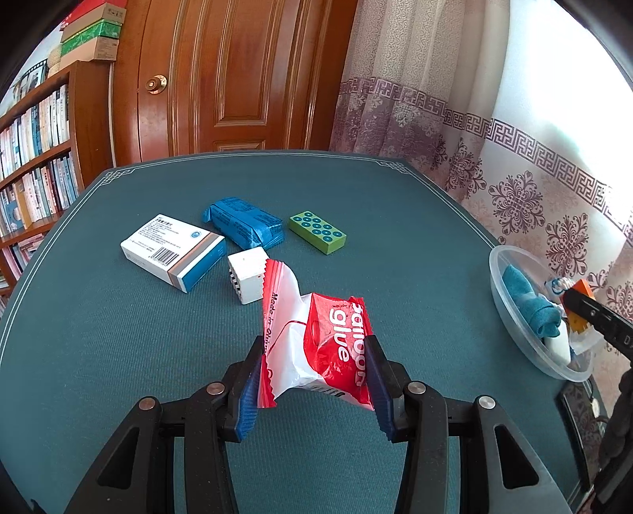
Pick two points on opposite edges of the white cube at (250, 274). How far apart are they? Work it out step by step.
Actual span ≈ 4.1 cm
Endpoints: (244, 251), (258, 300)
Apparent span = sqrt((258 - 244)^2 + (300 - 251)^2) = 51 px
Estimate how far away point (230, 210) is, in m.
0.243
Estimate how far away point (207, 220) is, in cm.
24.8
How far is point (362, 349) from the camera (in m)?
0.106
